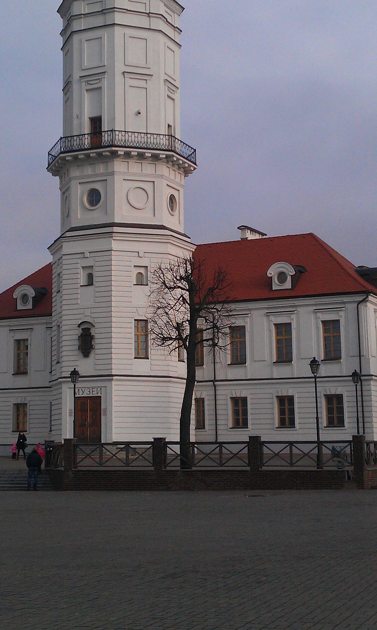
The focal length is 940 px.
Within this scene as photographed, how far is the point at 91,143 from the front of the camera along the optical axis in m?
48.2

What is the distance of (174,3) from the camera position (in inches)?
1993

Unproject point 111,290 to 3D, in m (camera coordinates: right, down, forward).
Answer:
(-3.86, -1.21, 46.82)

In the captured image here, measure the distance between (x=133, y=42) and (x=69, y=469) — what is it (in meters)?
24.7

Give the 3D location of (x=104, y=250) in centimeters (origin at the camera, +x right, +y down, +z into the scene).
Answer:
(-422, -323, 4712)

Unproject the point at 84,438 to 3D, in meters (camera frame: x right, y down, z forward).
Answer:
(-5.10, 6.01, 46.27)

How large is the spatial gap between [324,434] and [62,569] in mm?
37629

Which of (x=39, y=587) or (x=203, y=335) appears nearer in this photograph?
(x=39, y=587)

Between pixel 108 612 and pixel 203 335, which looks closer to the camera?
pixel 108 612

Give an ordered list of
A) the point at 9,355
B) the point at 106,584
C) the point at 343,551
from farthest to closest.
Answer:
the point at 9,355 > the point at 343,551 > the point at 106,584

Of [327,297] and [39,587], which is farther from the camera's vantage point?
[327,297]

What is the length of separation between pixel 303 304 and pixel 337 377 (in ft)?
13.8

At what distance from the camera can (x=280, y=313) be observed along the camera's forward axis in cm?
5085

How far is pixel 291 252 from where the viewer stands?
53492 millimetres

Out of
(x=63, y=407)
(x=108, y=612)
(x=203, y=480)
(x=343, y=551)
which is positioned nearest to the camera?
(x=108, y=612)

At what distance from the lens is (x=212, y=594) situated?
34.0 feet

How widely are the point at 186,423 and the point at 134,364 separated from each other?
8.75 meters

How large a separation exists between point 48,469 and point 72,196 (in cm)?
1760

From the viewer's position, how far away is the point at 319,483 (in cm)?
3050

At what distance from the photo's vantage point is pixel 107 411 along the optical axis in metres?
46.0

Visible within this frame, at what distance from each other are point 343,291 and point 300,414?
22.3ft

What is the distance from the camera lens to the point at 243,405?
169 ft

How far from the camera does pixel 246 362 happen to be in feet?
169
